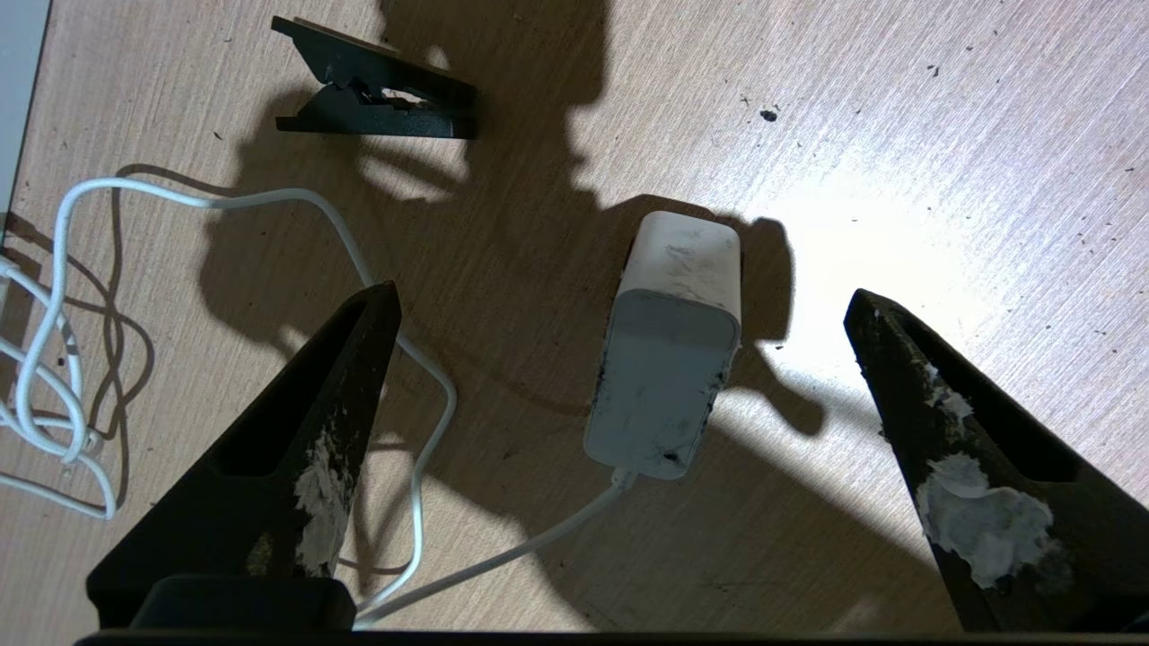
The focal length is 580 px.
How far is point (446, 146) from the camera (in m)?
0.21
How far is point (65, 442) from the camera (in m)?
0.27
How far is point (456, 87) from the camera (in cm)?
18.9
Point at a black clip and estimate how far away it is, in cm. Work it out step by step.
Location: (377, 94)
Opposite edges: (371, 136), (376, 44)
Span in pixels = sqrt((376 - 371)**2 + (136 - 44)**2) = 92 px
Physical span ~ 2.9 cm
Distance from the camera = focal length * physical span / span in pixels = 580 * 2.9 / 92 = 18.3 cm
